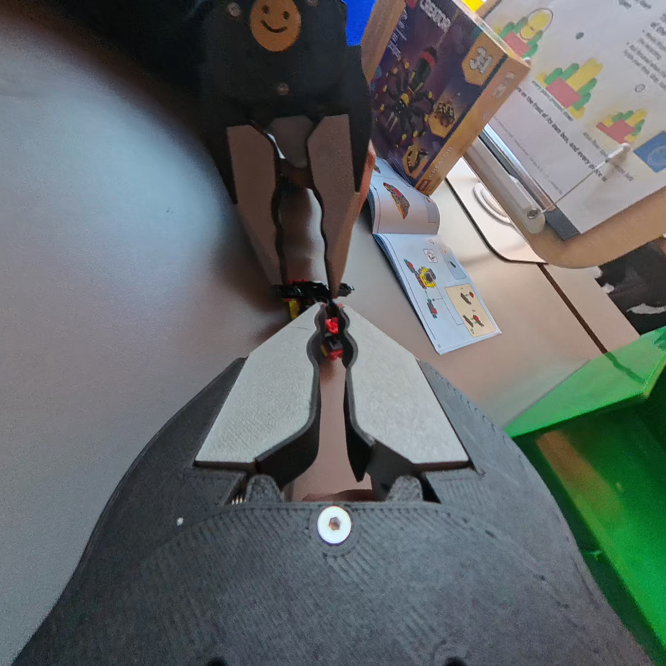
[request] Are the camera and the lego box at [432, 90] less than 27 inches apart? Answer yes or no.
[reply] yes
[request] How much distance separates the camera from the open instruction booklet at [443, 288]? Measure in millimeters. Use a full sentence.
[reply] The z-distance from the camera to the open instruction booklet at [443, 288] is 283 millimeters.
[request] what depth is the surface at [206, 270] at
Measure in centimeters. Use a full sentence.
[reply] The surface at [206, 270] lies at roughly 18.3 centimeters from the camera.
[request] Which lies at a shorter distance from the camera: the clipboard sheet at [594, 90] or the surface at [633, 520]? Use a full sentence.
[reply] In this photo, of the clipboard sheet at [594, 90] and the surface at [633, 520], the one closer to the camera is the surface at [633, 520].
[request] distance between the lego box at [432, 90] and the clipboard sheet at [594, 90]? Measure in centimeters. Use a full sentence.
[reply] The direct distance between the lego box at [432, 90] and the clipboard sheet at [594, 90] works out to 15.9 centimeters.
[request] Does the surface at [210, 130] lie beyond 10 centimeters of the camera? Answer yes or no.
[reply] yes
